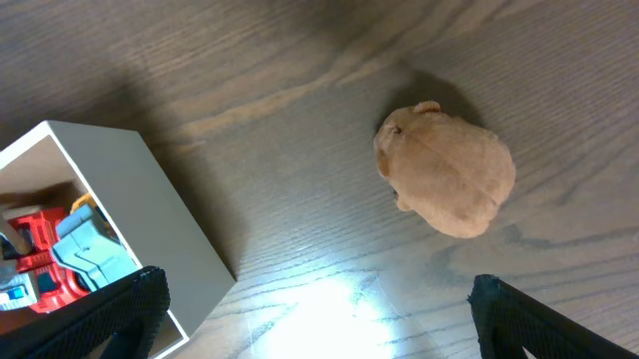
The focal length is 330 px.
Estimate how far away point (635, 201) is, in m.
0.287
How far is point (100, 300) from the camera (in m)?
0.075
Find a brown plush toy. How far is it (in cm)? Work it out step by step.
Position in the image: (444, 161)
Edge pixels: (377, 133), (502, 201)
Apparent size = √((502 − 377)² + (201 − 133)²) = 142 px
True size ≈ 10.6 cm
Distance = focal length × true size / apparent size = 330 × 10.6 / 142 = 24.6 cm
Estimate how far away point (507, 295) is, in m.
0.078
